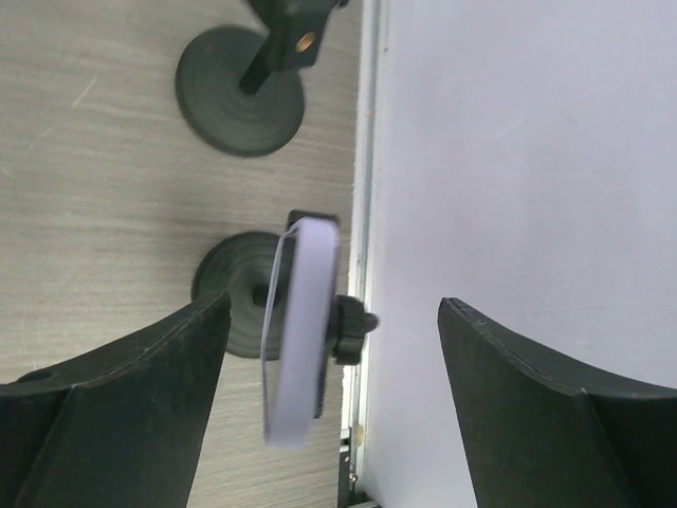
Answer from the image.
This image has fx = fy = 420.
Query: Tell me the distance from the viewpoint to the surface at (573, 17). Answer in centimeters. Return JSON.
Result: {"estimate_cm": 26.9}
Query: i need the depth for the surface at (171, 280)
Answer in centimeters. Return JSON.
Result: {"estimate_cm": 34.3}
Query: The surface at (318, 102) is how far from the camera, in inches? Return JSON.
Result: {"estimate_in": 15.8}
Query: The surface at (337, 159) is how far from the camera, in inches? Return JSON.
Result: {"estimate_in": 16.2}
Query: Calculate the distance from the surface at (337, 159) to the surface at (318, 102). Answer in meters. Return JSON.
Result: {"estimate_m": 0.058}
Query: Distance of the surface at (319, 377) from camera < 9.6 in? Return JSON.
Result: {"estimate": true}
